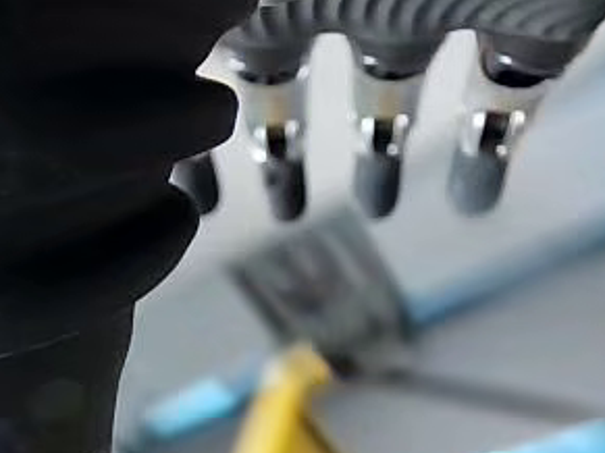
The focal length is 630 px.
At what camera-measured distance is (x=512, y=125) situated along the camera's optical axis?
0.159 meters

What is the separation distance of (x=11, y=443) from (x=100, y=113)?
39 millimetres

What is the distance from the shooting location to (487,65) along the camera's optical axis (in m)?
0.144

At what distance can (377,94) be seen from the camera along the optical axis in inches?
6.74

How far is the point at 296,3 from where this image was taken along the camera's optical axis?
0.095 m

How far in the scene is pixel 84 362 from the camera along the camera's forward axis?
0.072 m

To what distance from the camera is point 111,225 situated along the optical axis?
0.068m

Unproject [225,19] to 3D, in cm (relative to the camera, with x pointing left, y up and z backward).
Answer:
(0.8, 2.1, -6.6)

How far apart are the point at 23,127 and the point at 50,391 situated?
0.105 feet

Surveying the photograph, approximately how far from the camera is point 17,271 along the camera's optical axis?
0.199 feet

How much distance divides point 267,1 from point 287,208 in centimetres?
16.6

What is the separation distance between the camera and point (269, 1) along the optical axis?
81mm

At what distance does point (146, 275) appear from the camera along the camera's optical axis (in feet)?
0.234

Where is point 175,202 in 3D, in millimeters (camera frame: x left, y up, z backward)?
(15, 3, -77)

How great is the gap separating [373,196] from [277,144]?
0.115 ft

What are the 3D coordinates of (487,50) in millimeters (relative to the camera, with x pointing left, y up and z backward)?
(-40, 38, -141)

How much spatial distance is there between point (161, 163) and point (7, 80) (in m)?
0.017
